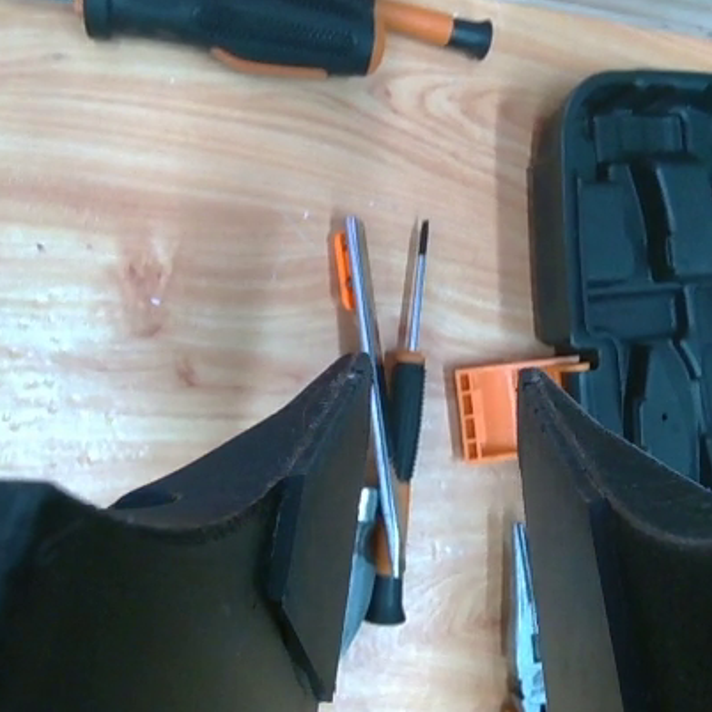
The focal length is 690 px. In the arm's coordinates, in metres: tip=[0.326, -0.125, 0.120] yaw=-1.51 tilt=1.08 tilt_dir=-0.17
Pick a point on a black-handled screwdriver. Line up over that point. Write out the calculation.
Black-handled screwdriver: at (266, 25)
Spot straight below the gripper: (324, 387)
Gap right in the image ≈ -0.033 m
Gap up in the image ≈ 0.114 m
Image right, in the arm's axes = (cos(yaw), sin(yaw)) = (cos(-1.51), sin(-1.51)) = (0.061, -0.998)
Image up, in the arm's axes = (-sin(yaw), cos(yaw)) = (0.998, 0.061)
Move = gap right × image right + gap up × image up = -0.033 × (0.061, -0.998) + 0.114 × (0.998, 0.061) = (0.112, 0.040) m
New position = tip + move = (0.326, -0.125) + (0.112, 0.040) = (0.438, -0.085) m
Length of the move = √(0.112² + 0.040²) = 0.119 m
Lined up before moving (within 0.02 m)? 0.119 ≥ 0.02, so no
